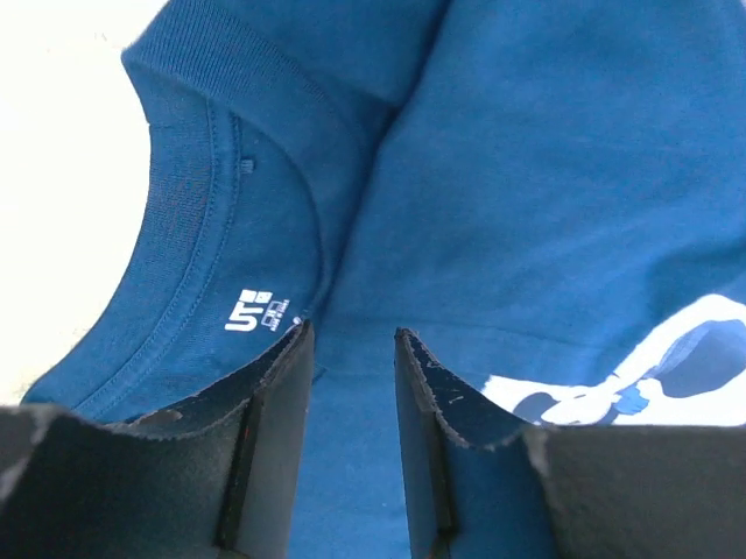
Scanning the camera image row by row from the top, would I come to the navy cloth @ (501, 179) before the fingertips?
Yes.
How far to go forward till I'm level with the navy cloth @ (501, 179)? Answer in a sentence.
Only counting the approach direction, the navy cloth @ (501, 179) is forward of the fingertip plane by 2.3 in.
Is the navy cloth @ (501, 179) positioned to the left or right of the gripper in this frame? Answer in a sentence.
To center on the navy cloth @ (501, 179), the arm must translate right.
